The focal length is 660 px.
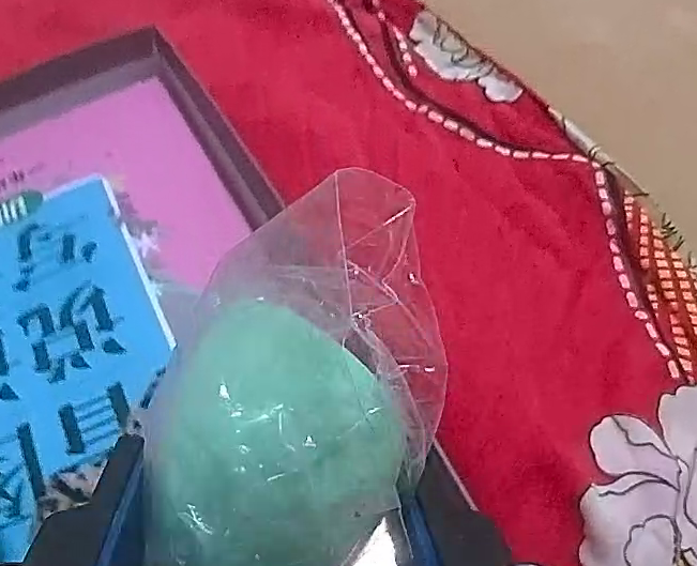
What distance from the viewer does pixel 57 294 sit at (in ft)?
0.815

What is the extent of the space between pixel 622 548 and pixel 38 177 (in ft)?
0.960

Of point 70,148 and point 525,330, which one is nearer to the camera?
point 525,330

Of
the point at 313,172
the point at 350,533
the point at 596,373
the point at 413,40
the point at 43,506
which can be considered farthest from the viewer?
the point at 413,40

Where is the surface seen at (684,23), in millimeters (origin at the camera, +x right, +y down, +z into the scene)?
(228, -170, 376)

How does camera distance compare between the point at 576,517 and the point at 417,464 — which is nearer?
the point at 417,464

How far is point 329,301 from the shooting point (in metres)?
0.105

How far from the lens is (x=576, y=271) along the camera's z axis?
24.8cm

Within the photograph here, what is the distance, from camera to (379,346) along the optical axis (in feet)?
0.332

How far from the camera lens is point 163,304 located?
0.245m

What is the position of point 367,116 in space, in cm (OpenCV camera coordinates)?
(1.0, -7.9, 30.7)

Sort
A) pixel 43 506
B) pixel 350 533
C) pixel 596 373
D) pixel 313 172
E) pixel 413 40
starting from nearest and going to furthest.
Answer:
pixel 350 533 → pixel 43 506 → pixel 596 373 → pixel 313 172 → pixel 413 40

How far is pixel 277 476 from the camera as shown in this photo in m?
0.091

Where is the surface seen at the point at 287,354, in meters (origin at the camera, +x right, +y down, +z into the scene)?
(-0.009, 0.011, 0.098)

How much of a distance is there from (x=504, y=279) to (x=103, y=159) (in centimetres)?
19.1

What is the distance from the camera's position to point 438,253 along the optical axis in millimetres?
247

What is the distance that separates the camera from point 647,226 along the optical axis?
0.246m

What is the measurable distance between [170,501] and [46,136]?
270 mm

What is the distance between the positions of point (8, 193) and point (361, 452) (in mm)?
262

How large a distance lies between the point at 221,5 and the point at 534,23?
190 mm

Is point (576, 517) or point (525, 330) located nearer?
point (576, 517)

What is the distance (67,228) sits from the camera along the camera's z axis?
0.271 m

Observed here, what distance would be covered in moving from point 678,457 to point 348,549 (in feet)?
0.499
